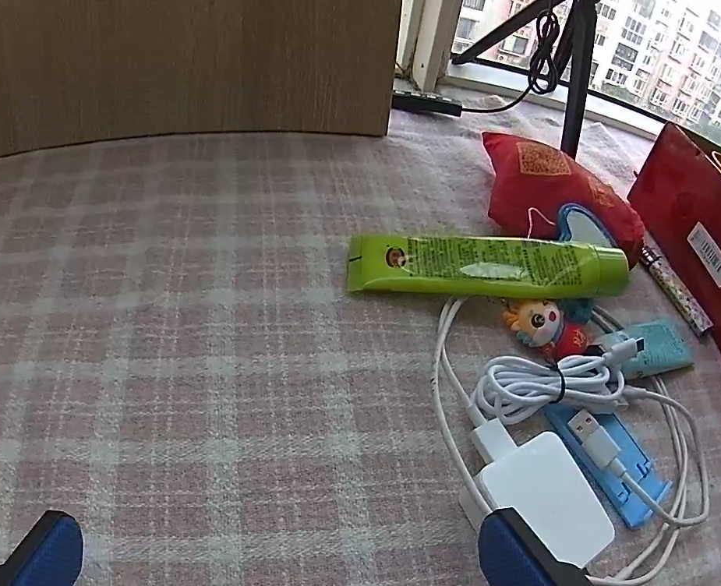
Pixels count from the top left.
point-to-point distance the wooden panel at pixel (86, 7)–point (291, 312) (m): 0.26
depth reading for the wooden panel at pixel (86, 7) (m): 0.25
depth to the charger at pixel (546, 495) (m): 0.16
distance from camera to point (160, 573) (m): 0.14
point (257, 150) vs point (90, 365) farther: point (257, 150)
